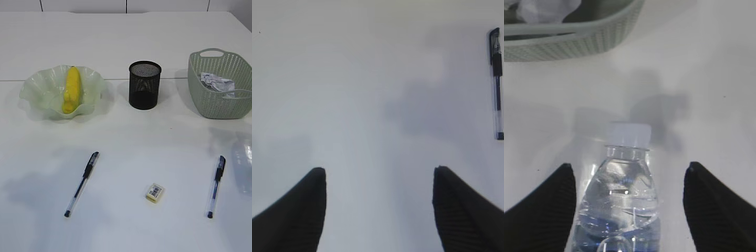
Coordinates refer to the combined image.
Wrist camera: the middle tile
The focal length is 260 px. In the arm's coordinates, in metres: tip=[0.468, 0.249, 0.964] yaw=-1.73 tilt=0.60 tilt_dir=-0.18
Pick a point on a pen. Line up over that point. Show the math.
Pen: at (496, 84)
Going straight down, the gripper lands at: (375, 181)
Offset right in the picture ~ 0.155 m
Offset up in the picture ~ 0.122 m
Picture right, in the arm's axes = (cos(yaw), sin(yaw)) = (cos(-1.73), sin(-1.73)) = (-0.159, -0.987)
Picture up, in the arm's axes = (-sin(yaw), cos(yaw)) = (0.987, -0.159)
Move = offset right * picture right + offset up * picture up = 0.155 * (-0.159, -0.987) + 0.122 * (0.987, -0.159) = (0.096, -0.172) m
Goal = tip + move = (0.468, 0.249) + (0.096, -0.172) = (0.564, 0.077) m
Distance to move = sqrt(0.096**2 + (-0.172)**2) = 0.197 m
Lined up before the move (within 0.02 m)? 0.197 >= 0.02, so no
